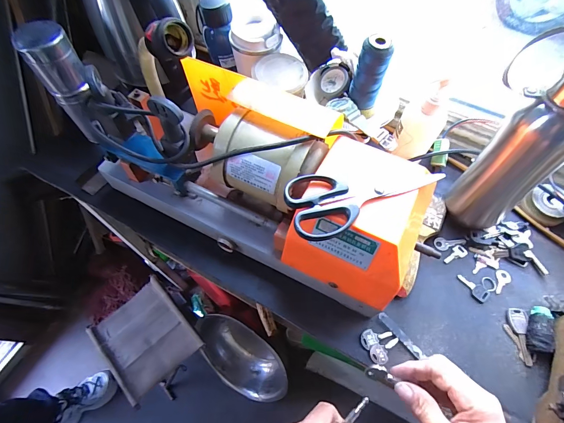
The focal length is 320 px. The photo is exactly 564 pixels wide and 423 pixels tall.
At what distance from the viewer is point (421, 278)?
449 millimetres

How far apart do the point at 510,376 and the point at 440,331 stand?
0.301ft

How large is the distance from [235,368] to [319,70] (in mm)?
953

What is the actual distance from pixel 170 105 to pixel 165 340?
774mm

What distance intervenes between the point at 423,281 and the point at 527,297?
0.15 metres

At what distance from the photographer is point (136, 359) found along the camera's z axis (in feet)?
2.88

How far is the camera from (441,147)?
513 millimetres

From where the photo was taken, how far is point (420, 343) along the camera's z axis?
41.3 centimetres

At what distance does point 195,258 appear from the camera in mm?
465

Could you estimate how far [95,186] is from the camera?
1.671 feet

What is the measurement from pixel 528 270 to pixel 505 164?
18.6 cm

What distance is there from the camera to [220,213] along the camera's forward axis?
43.8 centimetres

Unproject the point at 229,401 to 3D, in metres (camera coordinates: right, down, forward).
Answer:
(-0.179, 0.647, 1.070)

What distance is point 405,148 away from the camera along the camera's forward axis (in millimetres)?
485

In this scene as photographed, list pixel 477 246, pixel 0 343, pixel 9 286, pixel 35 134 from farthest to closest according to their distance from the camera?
1. pixel 0 343
2. pixel 9 286
3. pixel 35 134
4. pixel 477 246

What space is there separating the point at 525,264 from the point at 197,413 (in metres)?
1.05

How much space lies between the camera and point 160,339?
90.2 cm

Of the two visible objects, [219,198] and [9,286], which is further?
[9,286]

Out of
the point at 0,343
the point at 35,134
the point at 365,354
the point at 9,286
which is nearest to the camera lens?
the point at 365,354

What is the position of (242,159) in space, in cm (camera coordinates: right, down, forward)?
(-4.5, -5.9, 35.7)

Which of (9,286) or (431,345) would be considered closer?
(431,345)

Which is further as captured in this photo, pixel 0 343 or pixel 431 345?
pixel 0 343

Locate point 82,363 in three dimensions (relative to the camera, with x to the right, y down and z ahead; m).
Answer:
(-0.692, 0.529, 1.093)
